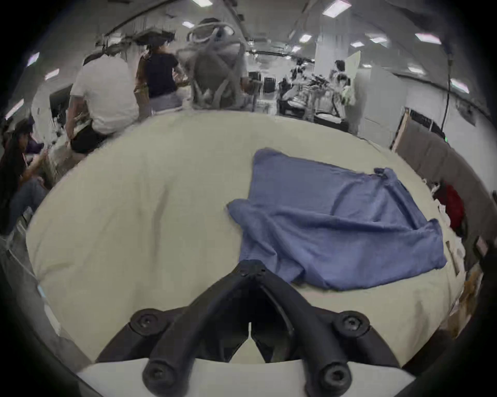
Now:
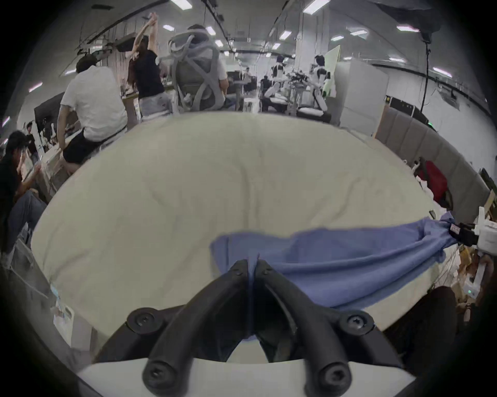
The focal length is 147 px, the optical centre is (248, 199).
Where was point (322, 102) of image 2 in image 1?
[341, 110]
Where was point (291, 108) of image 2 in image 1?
[309, 113]
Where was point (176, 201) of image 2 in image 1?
[170, 224]
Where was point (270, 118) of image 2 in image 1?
[287, 121]
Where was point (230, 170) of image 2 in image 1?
[243, 184]
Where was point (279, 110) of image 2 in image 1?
[296, 114]
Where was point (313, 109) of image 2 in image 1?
[332, 116]
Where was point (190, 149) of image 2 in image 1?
[197, 151]
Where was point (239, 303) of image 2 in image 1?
on the gripper
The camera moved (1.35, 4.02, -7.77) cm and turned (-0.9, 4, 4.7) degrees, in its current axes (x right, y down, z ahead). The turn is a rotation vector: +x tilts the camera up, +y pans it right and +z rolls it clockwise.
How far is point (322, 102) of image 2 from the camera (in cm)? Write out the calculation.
In image 1: (341, 110)
Lens distortion: too large to triangulate
Depth by eye ≈ 232.0 cm
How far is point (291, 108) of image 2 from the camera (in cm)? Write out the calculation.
In image 1: (309, 113)
Lens distortion: too large to triangulate
Depth by eye ≈ 319.1 cm
